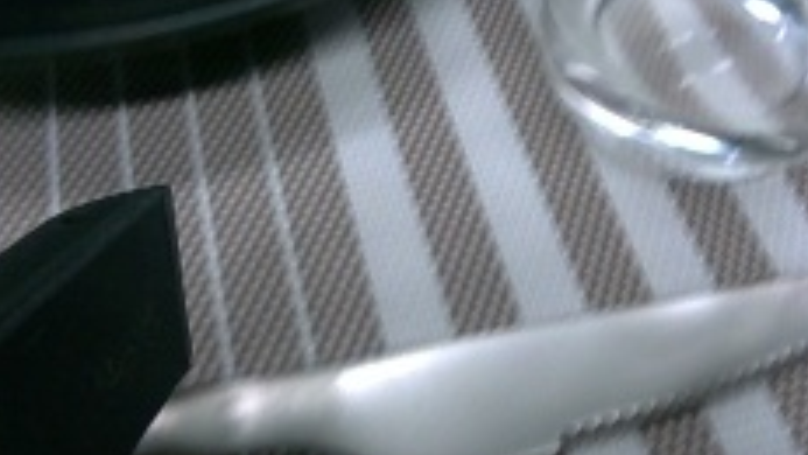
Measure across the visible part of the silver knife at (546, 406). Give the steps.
Actual size ≈ 1.9 cm
Endpoints: (531, 328), (555, 452)
Size in pixels = √((555 - 531)² + (452 - 328)²) = 126 px
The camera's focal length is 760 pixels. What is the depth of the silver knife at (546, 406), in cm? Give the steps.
Distance = focal length · actual size / size in pixels = 760 · 1.9 / 126 = 11.5 cm
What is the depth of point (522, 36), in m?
0.16
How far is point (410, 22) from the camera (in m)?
0.16
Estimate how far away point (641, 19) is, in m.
0.16
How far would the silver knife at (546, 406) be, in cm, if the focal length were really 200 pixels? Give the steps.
Distance = focal length · actual size / size in pixels = 200 · 1.9 / 126 = 3.0 cm
